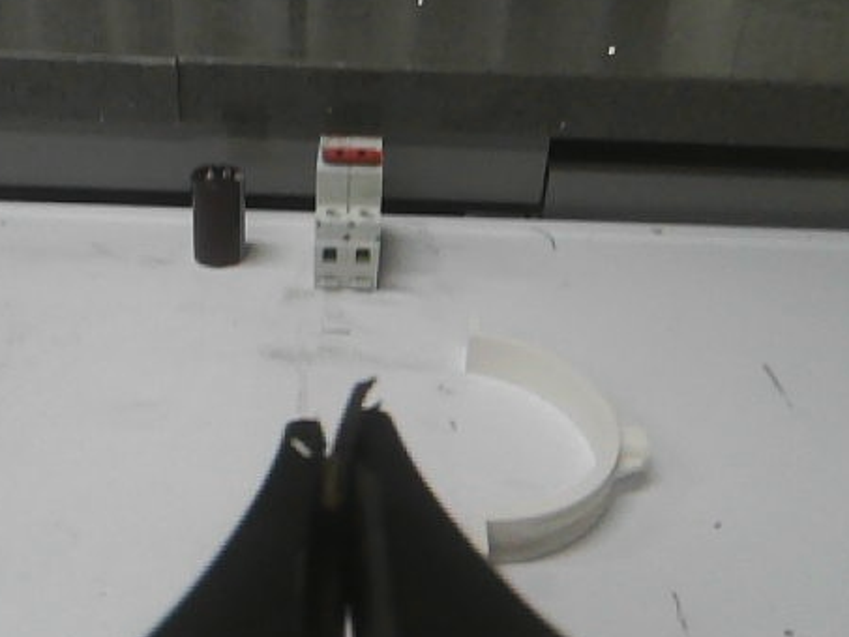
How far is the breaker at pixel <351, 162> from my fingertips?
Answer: about 37.8 cm
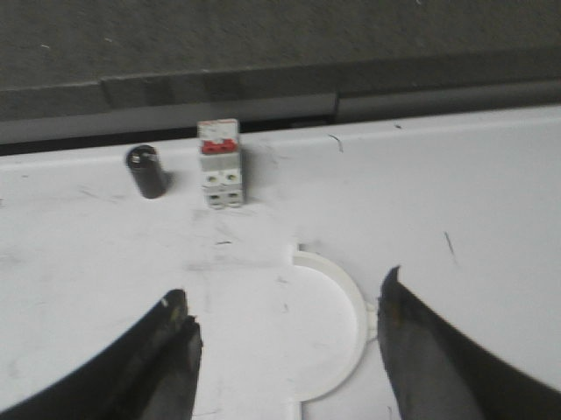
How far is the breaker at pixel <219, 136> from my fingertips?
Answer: about 29.1 cm
